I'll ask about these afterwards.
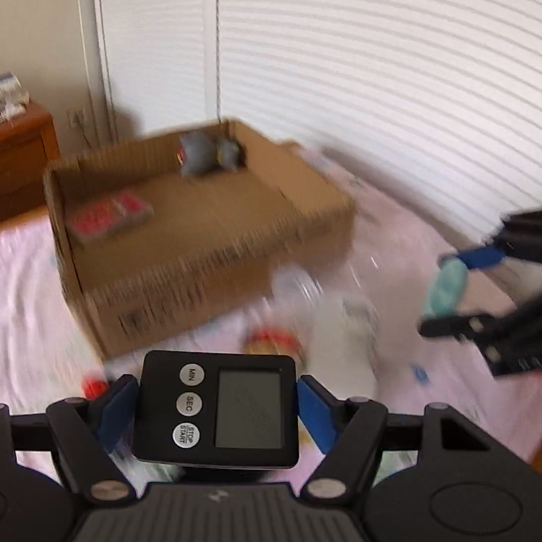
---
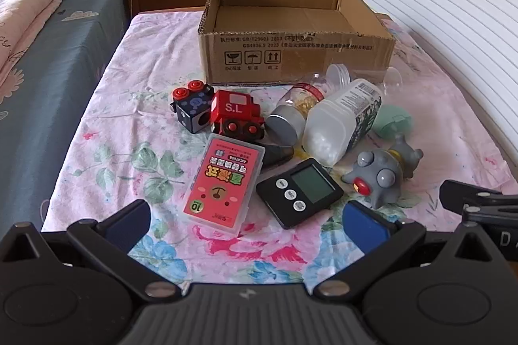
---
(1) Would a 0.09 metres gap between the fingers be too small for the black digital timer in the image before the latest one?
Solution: no
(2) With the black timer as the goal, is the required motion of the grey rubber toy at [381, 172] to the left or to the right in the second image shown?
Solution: left
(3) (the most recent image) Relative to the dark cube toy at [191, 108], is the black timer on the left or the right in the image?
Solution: right
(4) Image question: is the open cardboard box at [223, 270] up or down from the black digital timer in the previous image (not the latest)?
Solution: up
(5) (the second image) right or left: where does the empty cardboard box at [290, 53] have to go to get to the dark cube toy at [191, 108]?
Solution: left
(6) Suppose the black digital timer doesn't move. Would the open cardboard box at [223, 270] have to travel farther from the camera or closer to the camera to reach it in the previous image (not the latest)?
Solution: closer
